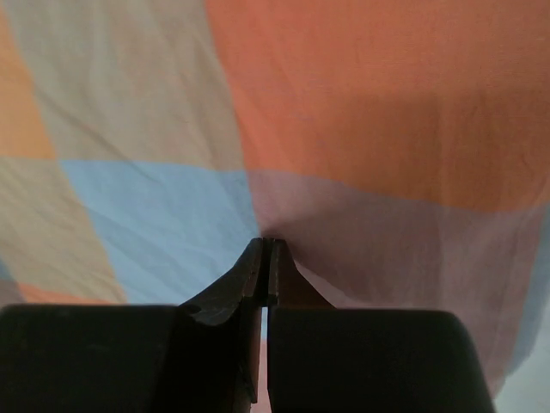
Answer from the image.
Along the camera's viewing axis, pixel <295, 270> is 0.105 meters out.
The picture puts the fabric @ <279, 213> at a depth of 0.141 meters.
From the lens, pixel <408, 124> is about 0.107 meters away.
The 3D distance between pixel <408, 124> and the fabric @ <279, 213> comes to 0.061 meters.
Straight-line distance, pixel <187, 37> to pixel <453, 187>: 0.105 meters.
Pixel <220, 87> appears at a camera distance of 0.122 meters.
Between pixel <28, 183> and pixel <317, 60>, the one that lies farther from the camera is pixel <28, 183>.
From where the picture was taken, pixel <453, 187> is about 0.113 meters away.
